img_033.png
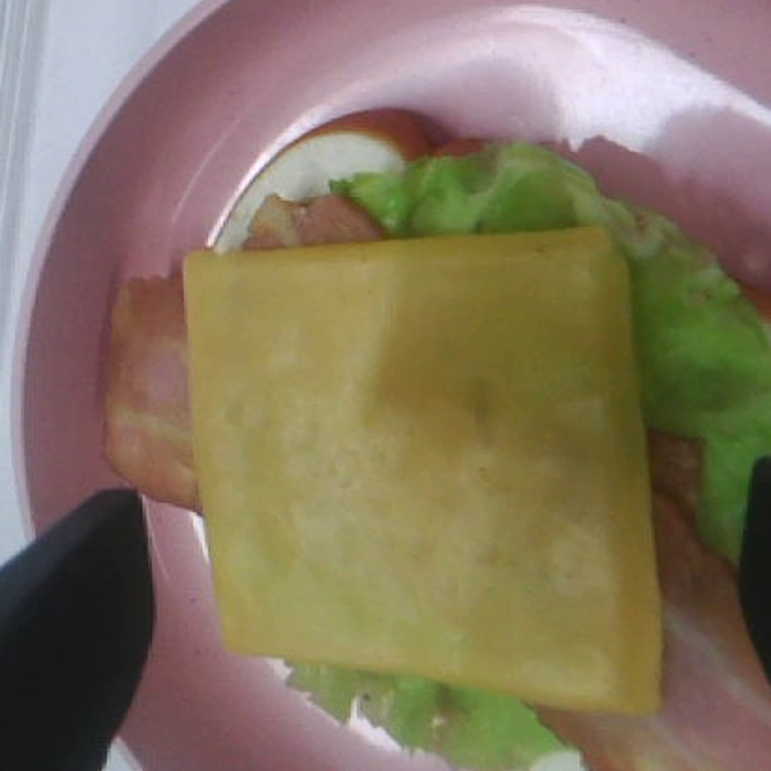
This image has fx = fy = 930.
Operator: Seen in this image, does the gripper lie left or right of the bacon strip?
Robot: left
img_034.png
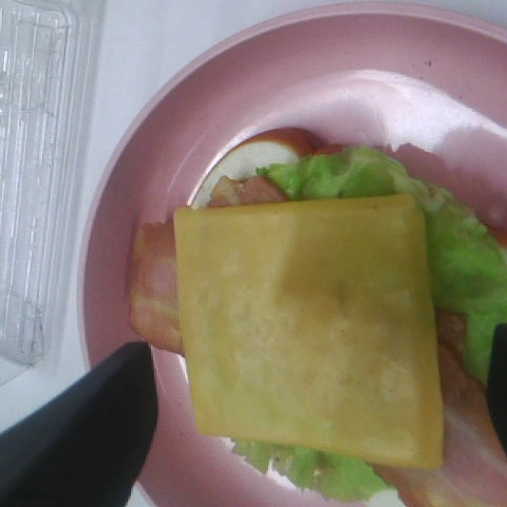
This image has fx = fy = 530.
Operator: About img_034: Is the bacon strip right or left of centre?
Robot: right
